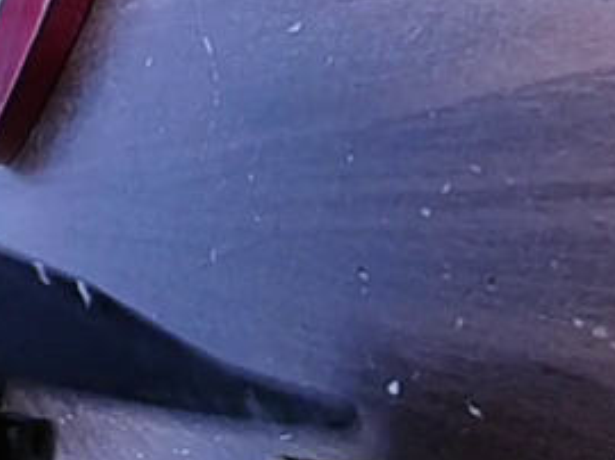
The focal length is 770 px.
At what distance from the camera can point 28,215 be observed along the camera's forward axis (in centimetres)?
44.5

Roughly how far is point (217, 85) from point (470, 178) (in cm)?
13.2

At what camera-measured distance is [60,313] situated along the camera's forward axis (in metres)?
0.12

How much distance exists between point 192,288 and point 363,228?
0.269 feet

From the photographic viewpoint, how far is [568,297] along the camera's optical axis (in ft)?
0.40

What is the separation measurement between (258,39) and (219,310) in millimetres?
86

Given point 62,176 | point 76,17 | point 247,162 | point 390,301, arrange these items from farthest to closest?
1. point 76,17
2. point 62,176
3. point 247,162
4. point 390,301

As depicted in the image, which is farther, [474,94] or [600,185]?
[474,94]

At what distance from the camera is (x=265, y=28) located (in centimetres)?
23.8

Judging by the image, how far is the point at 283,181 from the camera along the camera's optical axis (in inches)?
8.04

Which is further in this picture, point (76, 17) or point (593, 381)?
point (76, 17)

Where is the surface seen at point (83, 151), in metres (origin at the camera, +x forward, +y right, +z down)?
(0.374, -0.112, -0.039)

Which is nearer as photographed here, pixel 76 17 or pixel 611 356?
pixel 611 356

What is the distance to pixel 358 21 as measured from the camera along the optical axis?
0.640ft

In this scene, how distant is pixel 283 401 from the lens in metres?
0.13

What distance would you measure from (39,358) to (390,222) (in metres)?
0.08

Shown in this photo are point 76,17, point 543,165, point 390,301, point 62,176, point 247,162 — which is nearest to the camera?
point 543,165

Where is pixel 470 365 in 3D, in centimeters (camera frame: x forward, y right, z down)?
(13.5, 2.9, 2.4)

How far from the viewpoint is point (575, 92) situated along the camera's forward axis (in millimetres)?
130

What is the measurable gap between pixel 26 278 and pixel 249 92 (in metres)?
0.12

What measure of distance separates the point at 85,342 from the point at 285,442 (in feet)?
0.23

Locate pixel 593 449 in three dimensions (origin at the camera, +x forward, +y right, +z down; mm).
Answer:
(109, 43, 34)

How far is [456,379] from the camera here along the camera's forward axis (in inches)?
5.40
